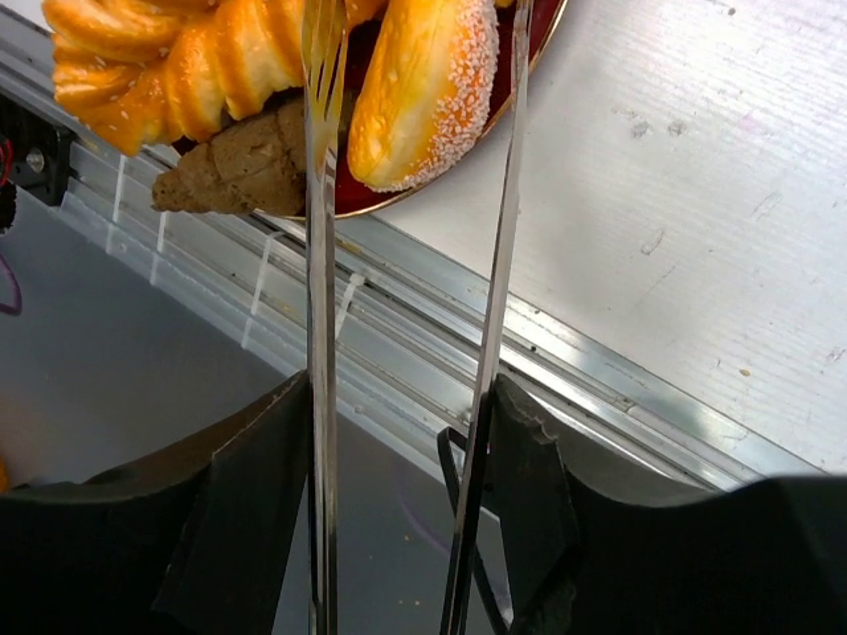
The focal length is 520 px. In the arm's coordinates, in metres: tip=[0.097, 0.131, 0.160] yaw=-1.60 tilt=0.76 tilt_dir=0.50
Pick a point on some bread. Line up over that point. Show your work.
Bread: pixel (151, 72)
Spot straight below the gripper: (535, 293)
Gap right in the picture ≈ -0.182 m
Gap up in the picture ≈ 0.113 m
Picture right, in the arm's axes = (cos(yaw), sin(yaw)) = (cos(-1.60), sin(-1.60)) = (-0.029, -1.000)
Picture up, in the arm's axes = (-sin(yaw), cos(yaw)) = (1.000, -0.029)
Move = gap right × picture right + gap up × picture up = -0.182 × (-0.029, -1.000) + 0.113 × (1.000, -0.029) = (0.118, 0.179) m
Goal = tip + move = (0.097, 0.131) + (0.118, 0.179) = (0.215, 0.310) m
Length of the move = √(0.118² + 0.179²) = 0.214 m
Lined up already (within 0.02 m)? 0.214 ≥ 0.02, so no
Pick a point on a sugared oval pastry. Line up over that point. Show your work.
Sugared oval pastry: pixel (421, 109)
Spot straight below the gripper: (535, 293)
Gap right in the picture ≈ -0.036 m
Gap up in the picture ≈ 0.087 m
Picture right, in the arm's axes = (cos(yaw), sin(yaw)) = (cos(-1.60), sin(-1.60)) = (-0.029, -1.000)
Picture up, in the arm's axes = (-sin(yaw), cos(yaw)) = (1.000, -0.029)
Move = gap right × picture right + gap up × picture up = -0.036 × (-0.029, -1.000) + 0.087 × (1.000, -0.029) = (0.088, 0.033) m
Goal = tip + move = (0.097, 0.131) + (0.088, 0.033) = (0.185, 0.164) m
Length of the move = √(0.088² + 0.033²) = 0.094 m
Lined up already (within 0.02 m)? 0.094 ≥ 0.02, so no
